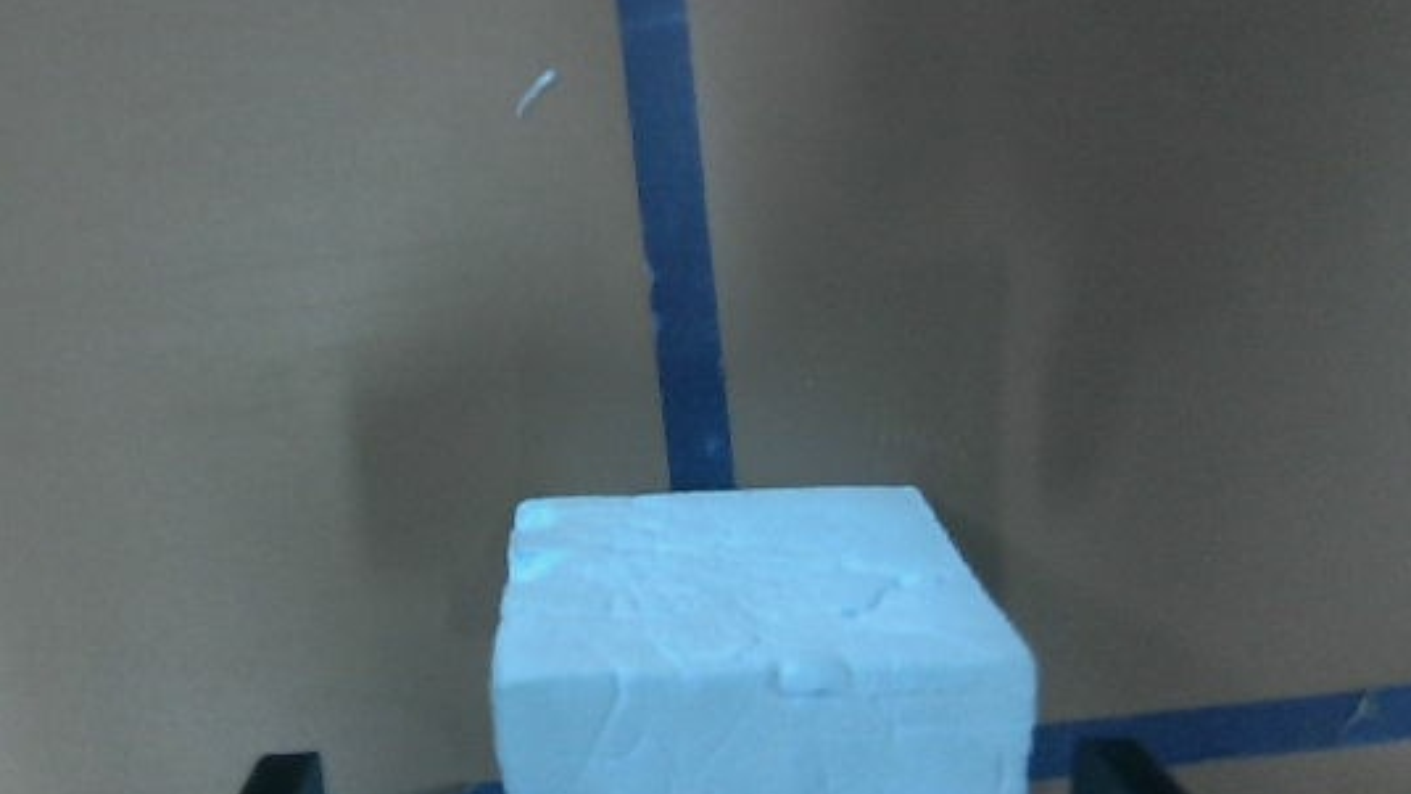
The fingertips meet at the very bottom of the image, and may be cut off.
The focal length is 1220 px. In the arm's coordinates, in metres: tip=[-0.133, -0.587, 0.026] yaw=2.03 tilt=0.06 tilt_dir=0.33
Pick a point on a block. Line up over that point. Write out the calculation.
Block: at (766, 692)
Spot straight below the gripper: (690, 773)
Error right in the picture ≈ 0.007 m
Error up in the picture ≈ 0.023 m
Picture right, in the arm's axes = (cos(yaw), sin(yaw)) = (cos(2.03), sin(2.03)) = (-0.443, 0.896)
Picture up, in the arm's axes = (-sin(yaw), cos(yaw)) = (-0.896, -0.443)
Move = error right × picture right + error up × picture up = 0.007 × (-0.443, 0.896) + 0.023 × (-0.896, -0.443) = (-0.024, -0.004) m
Goal = tip + move = (-0.133, -0.587) + (-0.024, -0.004) = (-0.157, -0.591) m
Length of the move = √((-0.024)² + (-0.004)²) = 0.024 m
Lined up to begin with (within 0.02 m)? 0.024 ≥ 0.02, so no
